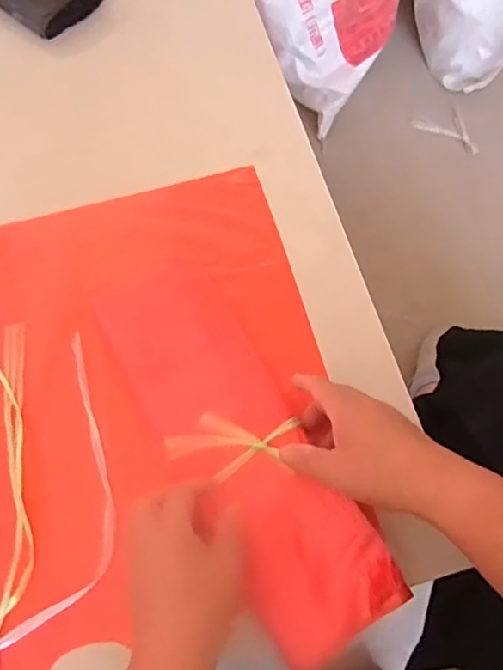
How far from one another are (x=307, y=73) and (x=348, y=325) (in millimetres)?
674

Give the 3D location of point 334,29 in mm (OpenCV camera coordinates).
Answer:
(144, -530, 1027)

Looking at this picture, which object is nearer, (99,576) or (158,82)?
(99,576)

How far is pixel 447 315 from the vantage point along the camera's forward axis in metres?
0.995

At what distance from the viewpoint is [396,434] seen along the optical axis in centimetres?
42.2

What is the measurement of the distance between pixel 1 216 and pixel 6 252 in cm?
6.2

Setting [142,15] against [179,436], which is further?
[142,15]

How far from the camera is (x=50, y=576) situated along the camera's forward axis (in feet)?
1.569

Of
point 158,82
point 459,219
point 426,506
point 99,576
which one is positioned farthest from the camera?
point 459,219

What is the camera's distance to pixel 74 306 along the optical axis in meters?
0.559

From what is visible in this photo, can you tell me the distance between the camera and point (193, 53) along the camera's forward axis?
2.312ft

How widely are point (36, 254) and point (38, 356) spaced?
0.104m

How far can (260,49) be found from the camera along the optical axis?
0.691m

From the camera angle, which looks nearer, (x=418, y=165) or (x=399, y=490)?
(x=399, y=490)

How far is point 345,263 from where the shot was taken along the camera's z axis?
591 mm

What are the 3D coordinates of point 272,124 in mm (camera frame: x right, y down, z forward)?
(23, -234, 659)

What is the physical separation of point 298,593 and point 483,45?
1071 millimetres

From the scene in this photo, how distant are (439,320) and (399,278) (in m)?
0.104

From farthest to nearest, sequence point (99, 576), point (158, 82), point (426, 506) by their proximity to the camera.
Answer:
point (158, 82), point (99, 576), point (426, 506)

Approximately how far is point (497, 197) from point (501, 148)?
0.351 ft

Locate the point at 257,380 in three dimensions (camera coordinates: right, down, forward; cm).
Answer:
(0.6, 3.9, 51.3)

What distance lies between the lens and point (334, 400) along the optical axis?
457 mm

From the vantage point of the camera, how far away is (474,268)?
3.414 ft
